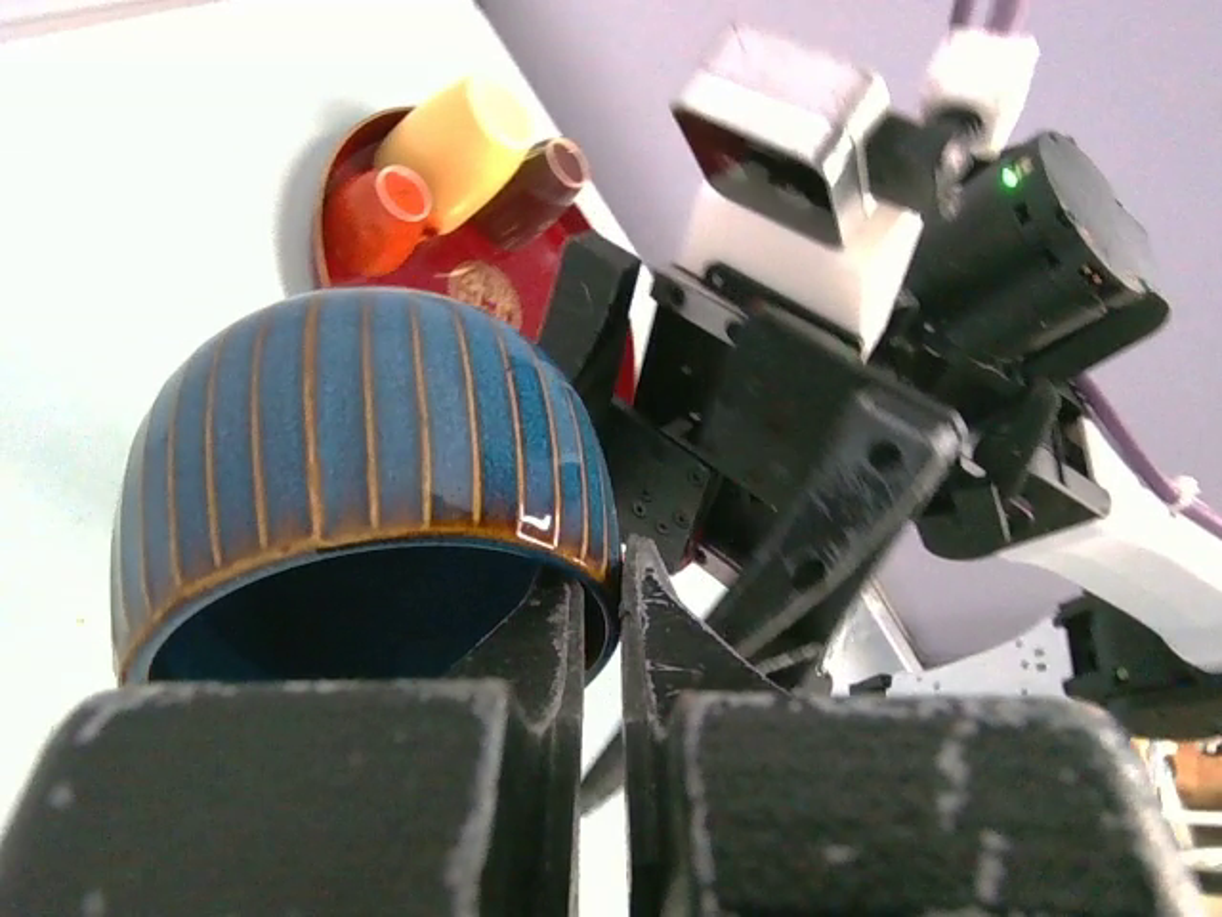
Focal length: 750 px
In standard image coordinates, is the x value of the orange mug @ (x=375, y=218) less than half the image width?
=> yes
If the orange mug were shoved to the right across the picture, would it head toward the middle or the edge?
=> the middle
